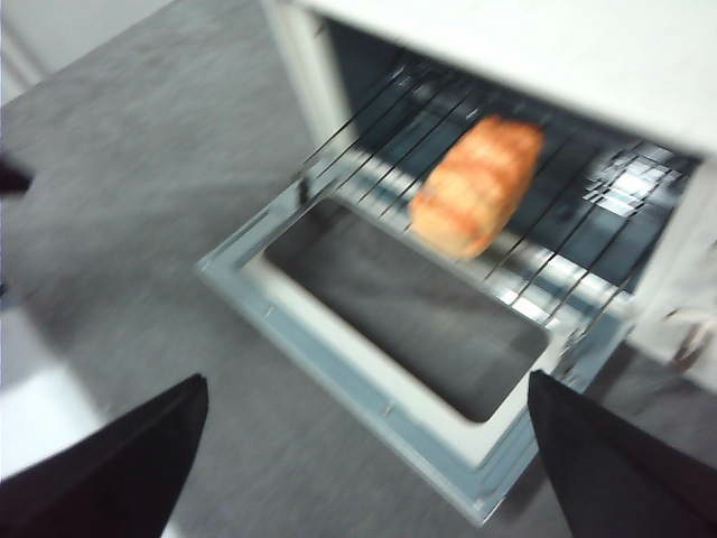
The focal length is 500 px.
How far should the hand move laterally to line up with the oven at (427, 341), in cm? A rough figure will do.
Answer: right by 5 cm
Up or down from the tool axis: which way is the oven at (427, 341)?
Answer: down
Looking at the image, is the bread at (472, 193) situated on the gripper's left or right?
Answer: right
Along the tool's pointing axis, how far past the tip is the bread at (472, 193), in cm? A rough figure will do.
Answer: 20 cm
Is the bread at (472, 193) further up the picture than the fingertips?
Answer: yes
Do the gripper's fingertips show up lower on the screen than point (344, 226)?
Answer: yes
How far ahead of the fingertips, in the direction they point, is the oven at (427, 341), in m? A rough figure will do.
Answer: 0.24 m
